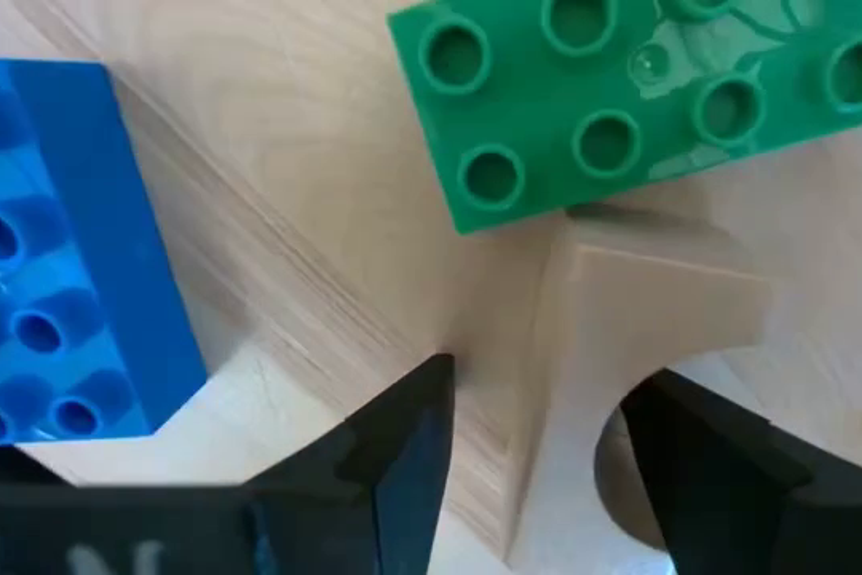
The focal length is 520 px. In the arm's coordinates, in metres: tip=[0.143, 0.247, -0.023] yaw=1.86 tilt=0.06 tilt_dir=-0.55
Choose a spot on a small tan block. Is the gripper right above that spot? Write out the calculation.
Small tan block: at (644, 304)
Where the gripper would land: (548, 371)
Error right in the image ≈ 0.012 m
Error up in the image ≈ 0.026 m
Image right, in the arm's axes = (cos(yaw), sin(yaw)) = (cos(1.86), sin(1.86)) = (-0.285, 0.958)
Image up, in the arm's axes = (-sin(yaw), cos(yaw)) = (-0.958, -0.285)
Move = error right × image right + error up × image up = 0.012 × (-0.285, 0.958) + 0.026 × (-0.958, -0.285) = (-0.028, 0.004) m
Goal = tip + move = (0.143, 0.247) + (-0.028, 0.004) = (0.115, 0.251) m
Length of the move = √((-0.028)² + 0.004²) = 0.028 m
Lined up (within 0.02 m)? 0.028 ≥ 0.02, so no
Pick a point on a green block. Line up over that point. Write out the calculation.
Green block: at (644, 98)
Where the gripper would land: (548, 371)
Error right in the image ≈ 0.009 m
Error up in the image ≈ 0.056 m
Image right, in the arm's axes = (cos(yaw), sin(yaw)) = (cos(1.86), sin(1.86)) = (-0.285, 0.958)
Image up, in the arm's axes = (-sin(yaw), cos(yaw)) = (-0.958, -0.285)
Move = error right × image right + error up × image up = 0.009 × (-0.285, 0.958) + 0.056 × (-0.958, -0.285) = (-0.056, -0.007) m
Goal = tip + move = (0.143, 0.247) + (-0.056, -0.007) = (0.087, 0.240) m
Length of the move = √((-0.056)² + (-0.007)²) = 0.056 m
Lined up to begin with (within 0.02 m)? 0.056 ≥ 0.02, so no
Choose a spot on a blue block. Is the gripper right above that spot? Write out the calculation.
Blue block: at (61, 296)
Where the gripper would land: (548, 371)
Error right in the image ≈ -0.084 m
Error up in the image ≈ 0.024 m
Image right, in the arm's axes = (cos(yaw), sin(yaw)) = (cos(1.86), sin(1.86)) = (-0.285, 0.958)
Image up, in the arm's axes = (-sin(yaw), cos(yaw)) = (-0.958, -0.285)
Move = error right × image right + error up × image up = -0.084 × (-0.285, 0.958) + 0.024 × (-0.958, -0.285) = (0.001, -0.087) m
Goal = tip + move = (0.143, 0.247) + (0.001, -0.087) = (0.144, 0.160) m
Length of the move = √(0.001² + (-0.087)²) = 0.087 m
Lined up (within 0.02 m)? 0.087 ≥ 0.02, so no
